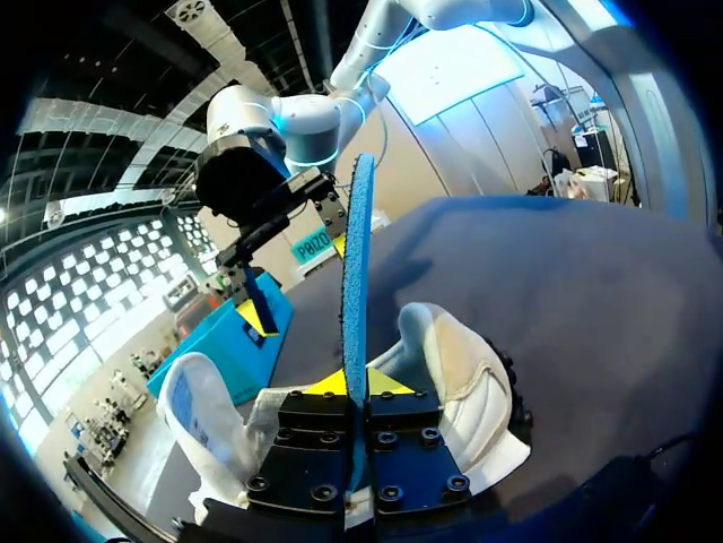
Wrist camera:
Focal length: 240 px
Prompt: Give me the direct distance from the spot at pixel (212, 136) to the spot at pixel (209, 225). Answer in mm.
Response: 2579 millimetres

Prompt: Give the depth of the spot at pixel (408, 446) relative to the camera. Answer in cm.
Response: 6.1 centimetres

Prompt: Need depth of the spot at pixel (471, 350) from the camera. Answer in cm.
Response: 9.1 centimetres

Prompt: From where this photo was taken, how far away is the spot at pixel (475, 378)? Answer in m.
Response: 0.084 metres

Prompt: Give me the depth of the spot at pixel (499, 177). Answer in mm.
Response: 1974 millimetres

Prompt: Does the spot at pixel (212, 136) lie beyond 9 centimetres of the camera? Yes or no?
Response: Yes

